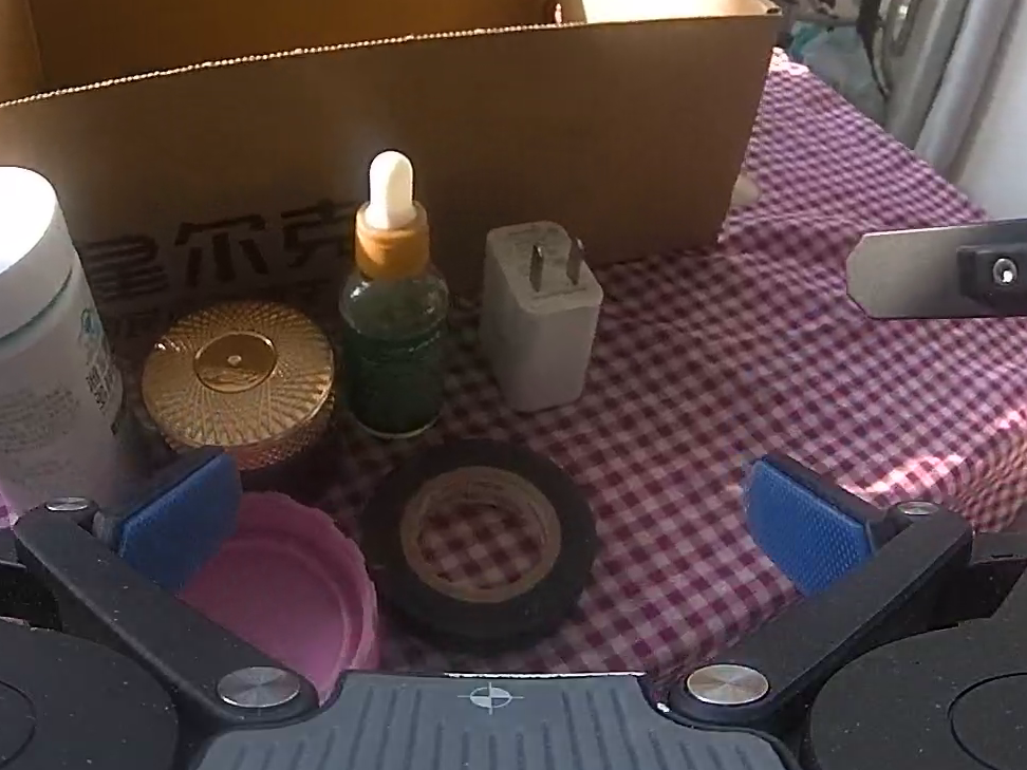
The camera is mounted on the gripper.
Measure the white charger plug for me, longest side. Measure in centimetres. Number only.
6.0

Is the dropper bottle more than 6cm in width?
no

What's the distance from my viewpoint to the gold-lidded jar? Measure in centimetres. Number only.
20.1

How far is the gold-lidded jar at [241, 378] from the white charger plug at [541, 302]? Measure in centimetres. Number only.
8.6

